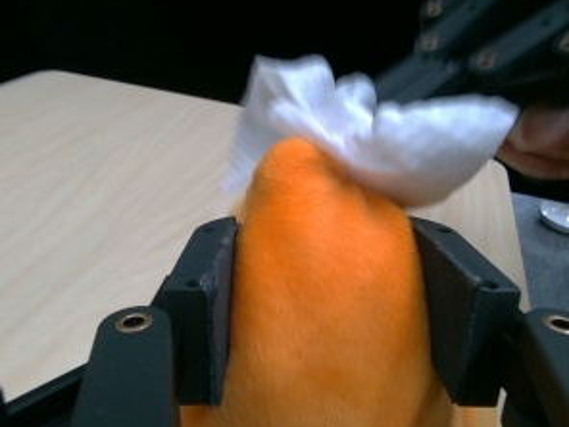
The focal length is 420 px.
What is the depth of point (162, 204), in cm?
33.5
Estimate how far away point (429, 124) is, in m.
0.10
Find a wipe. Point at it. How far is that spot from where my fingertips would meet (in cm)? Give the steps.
Where the fingertips would meet: at (319, 249), depth ≈ 11.4 cm
Wipe: at (412, 149), depth ≈ 10.6 cm
Forward = object depth − fingertip depth = 10.6 − 11.4 = -0.8 cm
Right of the fingertips ≈ 2.3 cm
Down from the fingertips ≈ -2.6 cm
Straight-line distance = √(forward² + right² + down²) = √((-0.8)² + 2.3² + (-2.6)²) = 3.6 cm
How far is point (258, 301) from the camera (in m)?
0.09
